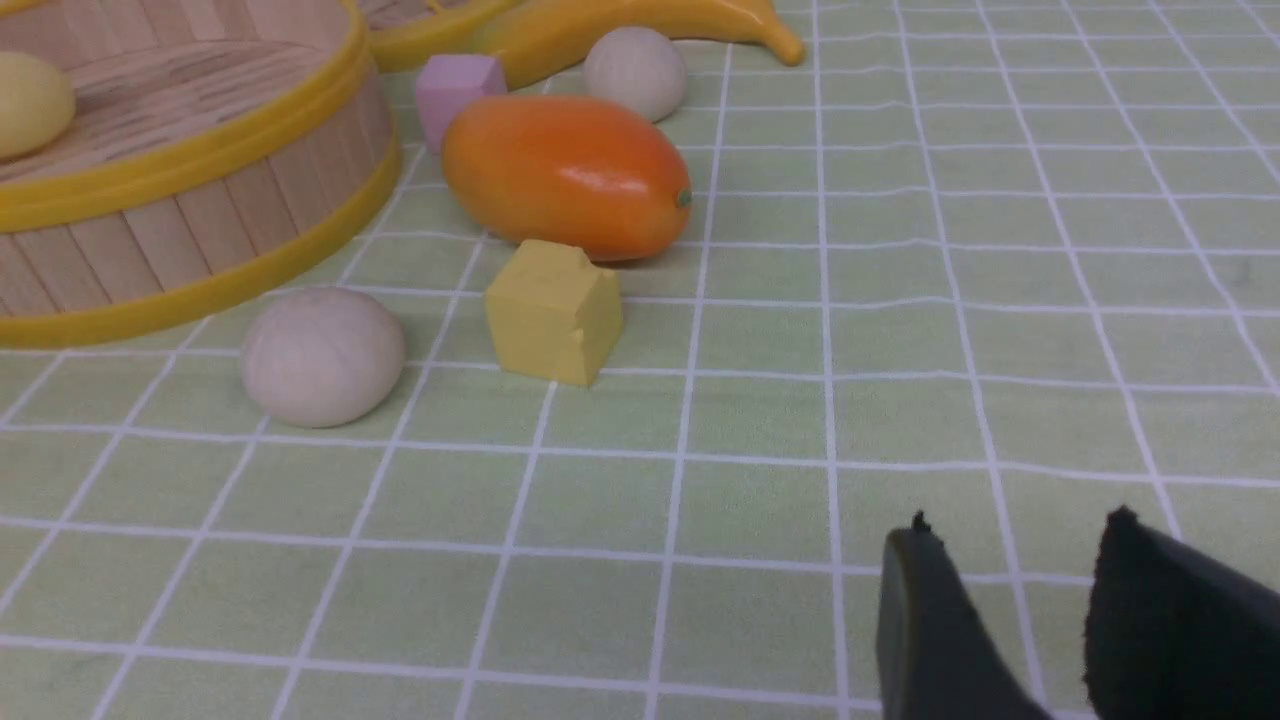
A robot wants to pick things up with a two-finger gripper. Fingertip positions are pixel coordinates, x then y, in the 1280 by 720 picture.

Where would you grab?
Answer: [[449, 322], [686, 323]]

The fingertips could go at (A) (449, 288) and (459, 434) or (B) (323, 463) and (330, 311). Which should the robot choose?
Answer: B

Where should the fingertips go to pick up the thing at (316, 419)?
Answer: [[210, 384], [454, 377]]

